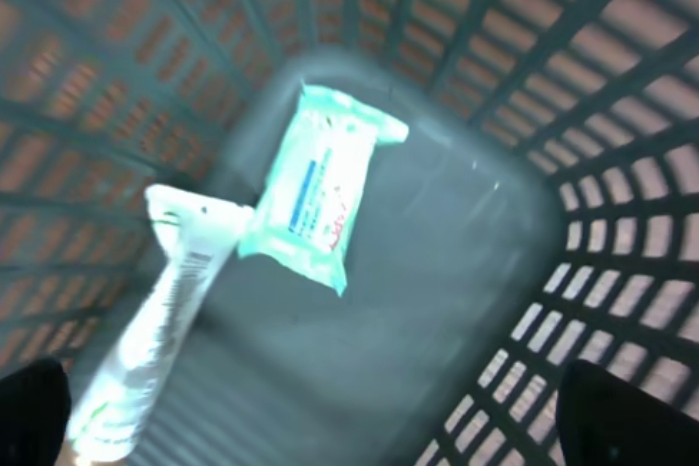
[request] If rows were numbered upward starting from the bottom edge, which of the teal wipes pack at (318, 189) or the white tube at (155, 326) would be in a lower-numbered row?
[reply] The white tube.
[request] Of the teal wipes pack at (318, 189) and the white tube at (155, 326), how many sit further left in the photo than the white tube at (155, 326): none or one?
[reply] None.
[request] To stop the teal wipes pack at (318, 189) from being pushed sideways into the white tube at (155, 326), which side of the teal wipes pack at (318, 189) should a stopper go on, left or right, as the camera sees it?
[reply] Left.
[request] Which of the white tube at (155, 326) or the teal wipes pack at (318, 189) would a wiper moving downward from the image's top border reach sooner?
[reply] The teal wipes pack.
